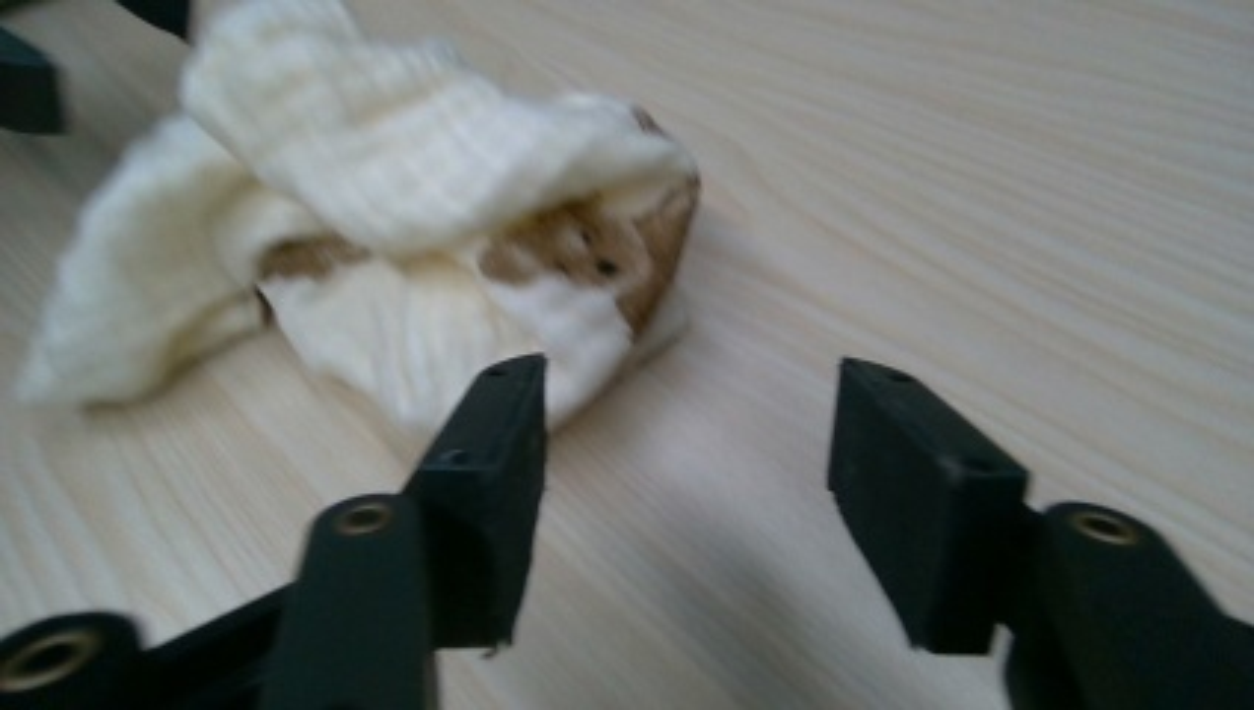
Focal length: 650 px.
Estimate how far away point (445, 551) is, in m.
0.068
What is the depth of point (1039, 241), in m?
0.177
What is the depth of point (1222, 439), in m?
0.142
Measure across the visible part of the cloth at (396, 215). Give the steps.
Physical size ≈ 14.0 cm
Edge pixels: (94, 194), (684, 236)
Size in pixels = √((684 - 94)² + (236 - 194)²) = 591 px
